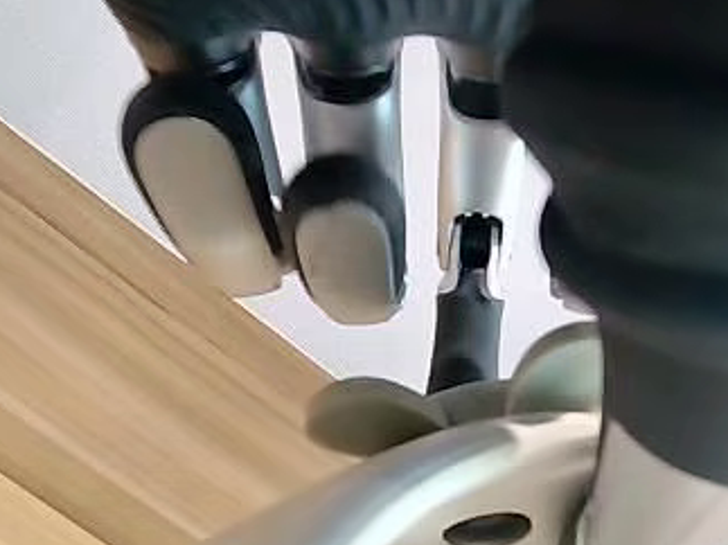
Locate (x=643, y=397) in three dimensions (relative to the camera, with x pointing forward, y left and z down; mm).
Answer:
(60, -26, 11)

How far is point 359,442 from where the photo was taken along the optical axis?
0.11 meters

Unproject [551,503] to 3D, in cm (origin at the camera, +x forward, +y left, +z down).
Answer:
(8.1, -2.4, 2.9)

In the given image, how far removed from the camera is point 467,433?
7.9 centimetres

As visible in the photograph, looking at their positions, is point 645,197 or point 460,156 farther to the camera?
point 460,156

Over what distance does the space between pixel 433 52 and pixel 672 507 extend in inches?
7.65

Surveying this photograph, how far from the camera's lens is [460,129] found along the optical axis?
0.12 m

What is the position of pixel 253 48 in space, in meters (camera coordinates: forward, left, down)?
(0.090, 0.013, -0.027)

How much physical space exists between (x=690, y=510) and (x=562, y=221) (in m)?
0.03

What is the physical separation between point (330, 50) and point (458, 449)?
1.90 inches

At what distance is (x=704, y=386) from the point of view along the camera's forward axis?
55 mm

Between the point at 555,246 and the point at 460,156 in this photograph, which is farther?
the point at 460,156

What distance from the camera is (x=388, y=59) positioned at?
9.3 centimetres

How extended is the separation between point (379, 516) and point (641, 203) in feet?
0.13

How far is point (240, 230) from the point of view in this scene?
3.99 inches

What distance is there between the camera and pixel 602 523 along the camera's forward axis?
0.07 m

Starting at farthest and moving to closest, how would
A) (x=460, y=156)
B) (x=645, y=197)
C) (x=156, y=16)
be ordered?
(x=460, y=156)
(x=156, y=16)
(x=645, y=197)

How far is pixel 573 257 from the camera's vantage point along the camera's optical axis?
0.06 meters

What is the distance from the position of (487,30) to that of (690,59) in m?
0.03

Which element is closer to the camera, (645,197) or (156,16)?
(645,197)

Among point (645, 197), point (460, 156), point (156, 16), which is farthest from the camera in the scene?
point (460, 156)

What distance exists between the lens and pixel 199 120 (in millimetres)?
86

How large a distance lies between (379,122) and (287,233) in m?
0.02
